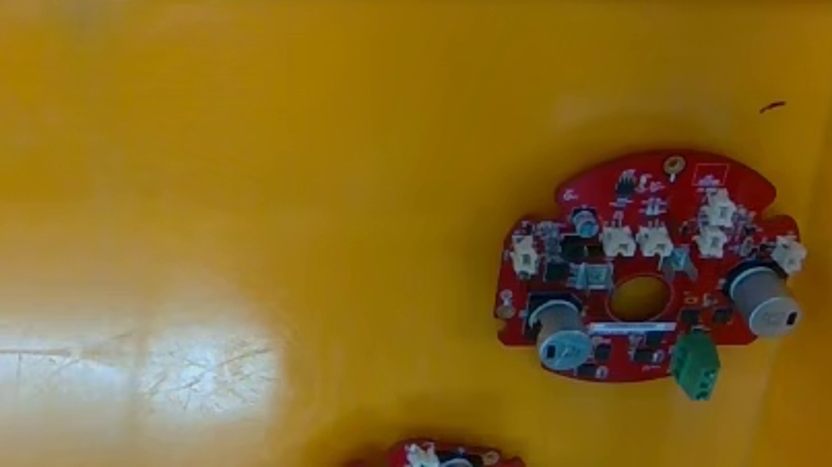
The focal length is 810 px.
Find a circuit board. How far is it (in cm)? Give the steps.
Position in the image: (684, 230)
Endpoints: (501, 321), (774, 215)
Span in the image = sqrt((774 - 501)^2 + (321 - 215)^2) = 293 px
Physical span ≈ 9.3 cm
Depth = focal length * physical span / span in the image = 810 * 9.3 / 293 = 25.7 cm
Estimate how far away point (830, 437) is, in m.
0.249
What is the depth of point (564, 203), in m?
0.237
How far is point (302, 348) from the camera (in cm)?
26.9
